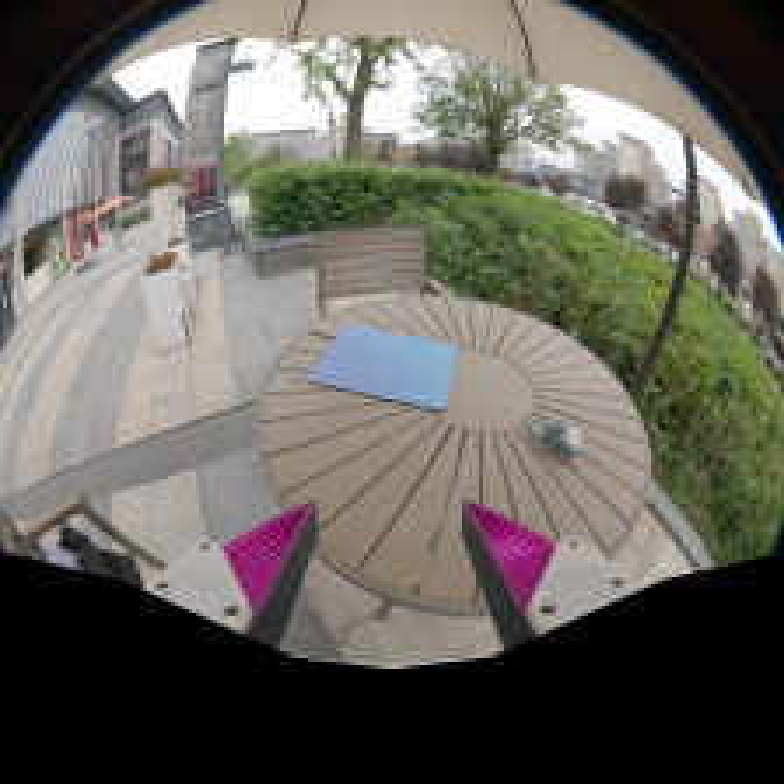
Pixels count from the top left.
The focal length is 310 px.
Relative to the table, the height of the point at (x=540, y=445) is 0 mm.
